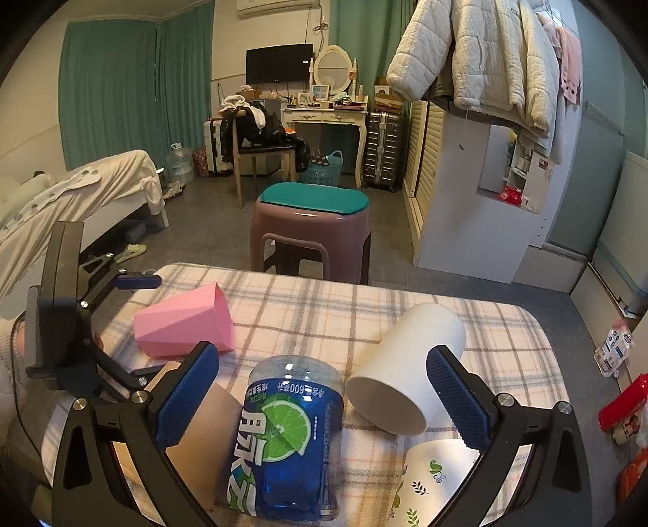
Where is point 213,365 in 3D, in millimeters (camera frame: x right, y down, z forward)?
(-50, 42, 99)

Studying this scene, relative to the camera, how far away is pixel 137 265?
45.51 inches

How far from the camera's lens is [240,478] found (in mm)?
96

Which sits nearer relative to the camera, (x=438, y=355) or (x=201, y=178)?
(x=438, y=355)

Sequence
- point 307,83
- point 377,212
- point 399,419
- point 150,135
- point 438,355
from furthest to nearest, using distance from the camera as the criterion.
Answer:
point 150,135 > point 307,83 > point 377,212 > point 399,419 > point 438,355

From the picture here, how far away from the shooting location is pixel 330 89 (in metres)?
1.940

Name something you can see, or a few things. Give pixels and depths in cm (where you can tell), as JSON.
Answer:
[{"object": "blue bottle", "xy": [288, 442], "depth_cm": 11.5}, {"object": "brown cup", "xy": [203, 430], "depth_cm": 11.8}, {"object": "white cup", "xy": [409, 365], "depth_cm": 15.2}, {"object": "patterned paper cup", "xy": [433, 483]}]

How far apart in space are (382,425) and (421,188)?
153.9cm

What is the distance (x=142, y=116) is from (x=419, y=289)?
3689 mm

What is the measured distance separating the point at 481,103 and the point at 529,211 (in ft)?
1.967

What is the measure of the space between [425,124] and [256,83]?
184.2 cm

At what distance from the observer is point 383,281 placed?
3.754ft

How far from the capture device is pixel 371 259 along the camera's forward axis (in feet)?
4.214

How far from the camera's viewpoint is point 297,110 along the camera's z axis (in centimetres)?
185.3

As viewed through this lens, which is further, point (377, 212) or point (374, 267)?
point (377, 212)

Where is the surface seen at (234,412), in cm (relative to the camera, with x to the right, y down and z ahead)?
(-5.9, 9.3, 13.9)

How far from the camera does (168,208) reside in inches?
70.15

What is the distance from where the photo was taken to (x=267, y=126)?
4.798 ft
